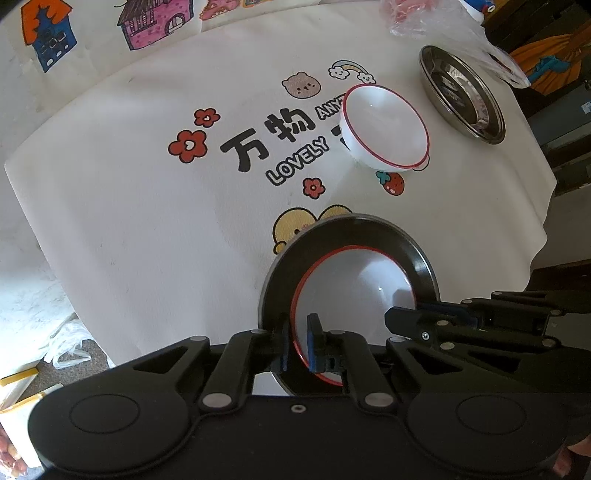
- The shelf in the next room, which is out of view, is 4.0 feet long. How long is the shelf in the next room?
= 4.0 feet
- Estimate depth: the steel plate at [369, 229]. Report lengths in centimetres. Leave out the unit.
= 15.8
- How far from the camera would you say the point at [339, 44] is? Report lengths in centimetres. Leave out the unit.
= 25.7
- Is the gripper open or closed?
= Partly open
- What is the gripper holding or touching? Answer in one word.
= Bowl
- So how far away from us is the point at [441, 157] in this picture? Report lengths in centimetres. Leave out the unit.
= 26.7
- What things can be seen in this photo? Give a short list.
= Two white bowls, two metal dishes, printed tablecloth, black gripper, plastic bag
